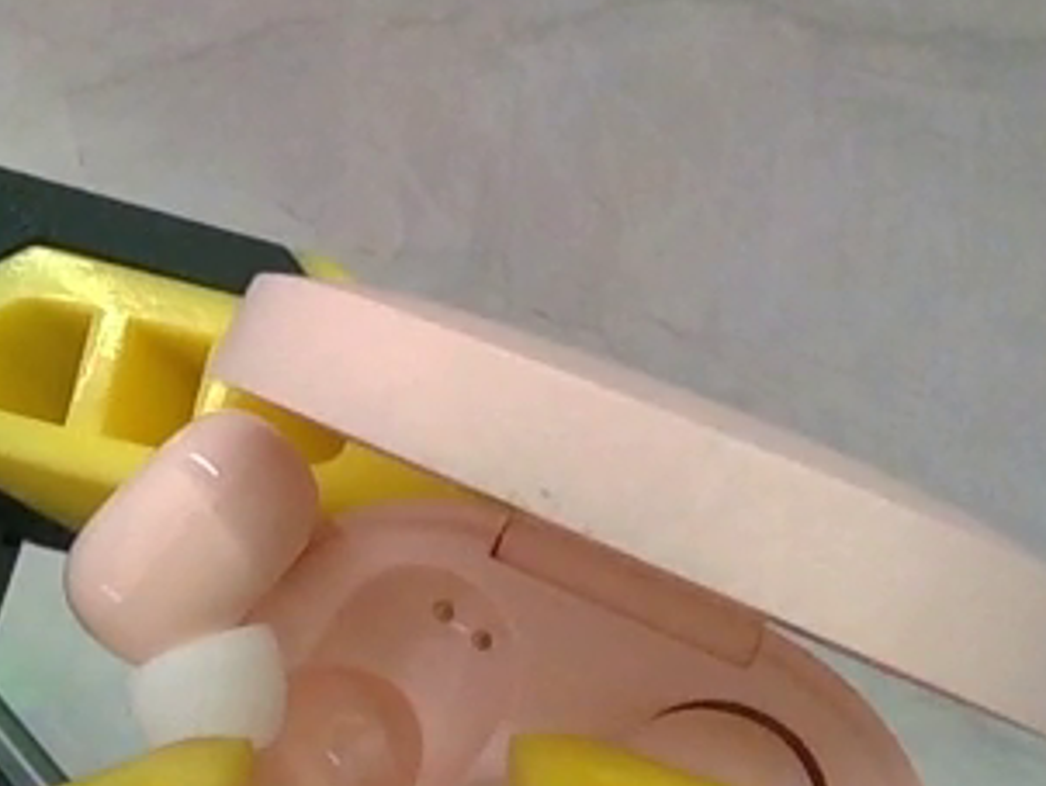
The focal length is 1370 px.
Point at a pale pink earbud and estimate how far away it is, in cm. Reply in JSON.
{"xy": [199, 534], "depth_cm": 10.0}
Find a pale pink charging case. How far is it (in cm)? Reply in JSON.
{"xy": [684, 483], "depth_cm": 7.0}
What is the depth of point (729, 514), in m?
0.07
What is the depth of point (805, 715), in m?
0.10
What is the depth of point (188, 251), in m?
0.12
